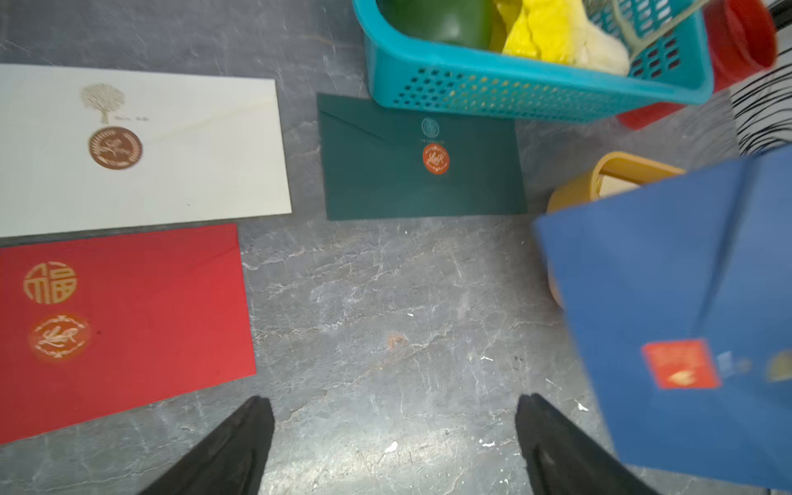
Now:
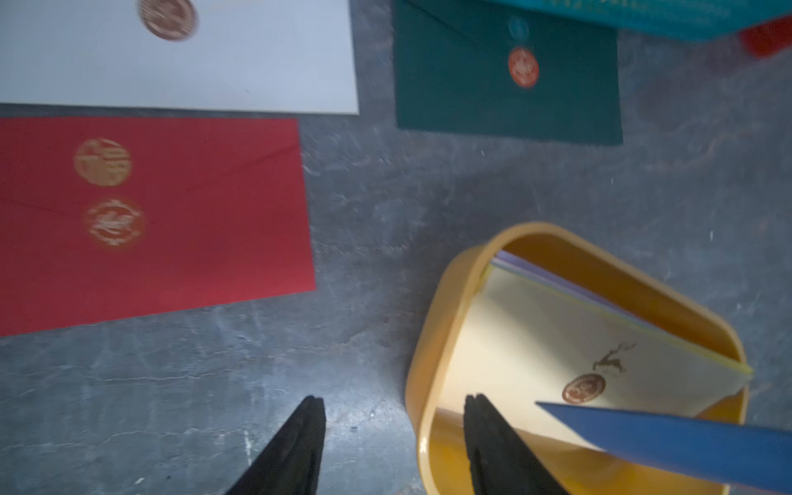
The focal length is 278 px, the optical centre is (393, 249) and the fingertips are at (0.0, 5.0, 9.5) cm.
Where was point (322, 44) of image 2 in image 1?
[257, 157]
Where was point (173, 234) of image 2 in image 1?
[118, 340]
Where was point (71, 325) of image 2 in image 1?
[12, 440]
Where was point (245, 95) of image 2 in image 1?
[186, 209]
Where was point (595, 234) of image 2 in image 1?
[512, 289]
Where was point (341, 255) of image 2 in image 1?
[280, 338]
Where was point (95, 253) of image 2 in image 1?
[39, 368]
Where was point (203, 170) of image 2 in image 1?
[148, 278]
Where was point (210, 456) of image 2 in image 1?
out of view
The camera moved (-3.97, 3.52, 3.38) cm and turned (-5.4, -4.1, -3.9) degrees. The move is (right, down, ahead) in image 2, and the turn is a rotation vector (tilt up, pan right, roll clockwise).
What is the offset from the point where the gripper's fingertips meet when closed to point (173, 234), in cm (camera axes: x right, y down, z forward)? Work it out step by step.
In image 1: (118, 340)
Lens distortion: small, but non-square pixels can throw off triangulation
Estimated depth ≈ 16.8 cm
Right of the camera = (x - centre x) × depth / focal length = (173 - 393) × 16.8 / 278 = -13.3 cm
Down from the camera = (y - centre y) × depth / focal length = (234 - 249) × 16.8 / 278 = -0.9 cm
Offset = (right, down, depth) - fingertips = (-13.3, -0.9, 16.8) - (0.0, 5.0, 9.5) = (-13.3, -5.9, 7.3) cm
Between the fingers? no
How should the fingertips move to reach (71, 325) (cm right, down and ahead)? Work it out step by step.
In image 1: (12, 440)
Lens distortion: small, but non-square pixels can throw off triangulation
Estimated depth ≈ 15.6 cm
Right of the camera ≈ -18.2 cm
Down from the camera ≈ 4.0 cm
Offset = (right, down, depth) - fingertips = (-18.2, 4.0, 15.6) - (0.0, 5.0, 9.5) = (-18.2, -1.0, 6.1) cm
Between the fingers? no
